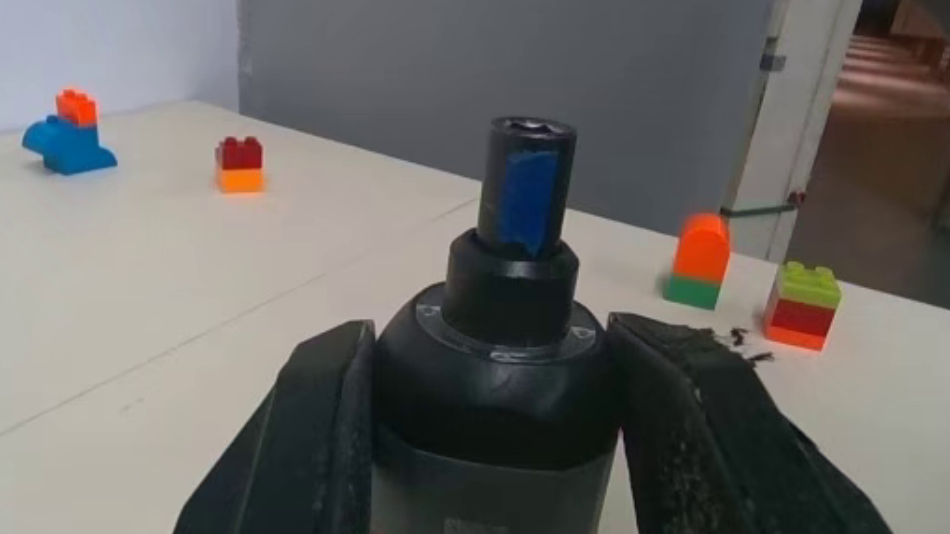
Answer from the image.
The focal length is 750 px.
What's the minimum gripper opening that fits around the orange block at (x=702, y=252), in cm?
roughly 3.0 centimetres
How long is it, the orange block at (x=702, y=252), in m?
I'd put the orange block at (x=702, y=252) at 0.042 metres.
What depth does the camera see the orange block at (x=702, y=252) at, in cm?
I'd estimate 46.4 centimetres.
